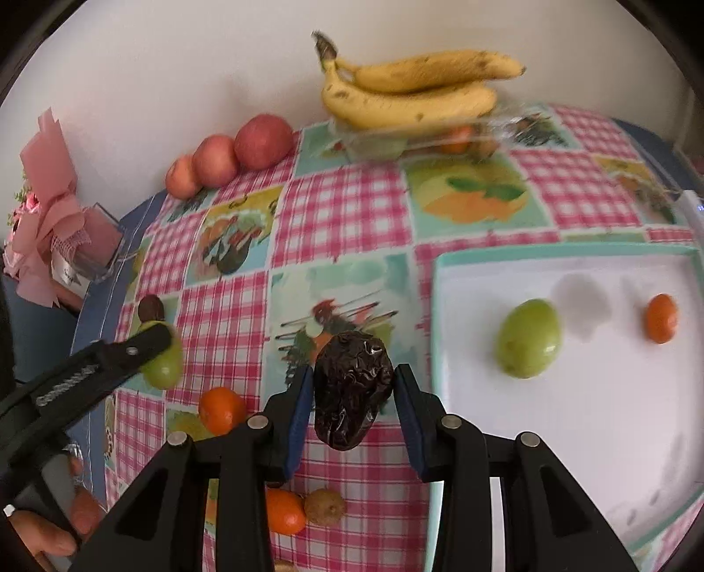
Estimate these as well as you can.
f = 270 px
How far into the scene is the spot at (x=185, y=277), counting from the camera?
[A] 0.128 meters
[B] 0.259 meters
B
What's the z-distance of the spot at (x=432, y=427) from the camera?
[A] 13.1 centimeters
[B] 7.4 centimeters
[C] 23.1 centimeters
B
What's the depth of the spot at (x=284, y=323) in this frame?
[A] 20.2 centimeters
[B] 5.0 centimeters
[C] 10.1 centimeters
A
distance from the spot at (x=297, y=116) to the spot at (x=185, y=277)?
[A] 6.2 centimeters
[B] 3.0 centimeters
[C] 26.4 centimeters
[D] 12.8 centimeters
C
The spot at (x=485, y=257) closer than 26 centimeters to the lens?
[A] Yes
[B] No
A
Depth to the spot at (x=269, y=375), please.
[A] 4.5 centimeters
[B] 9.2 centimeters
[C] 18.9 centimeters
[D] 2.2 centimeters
C
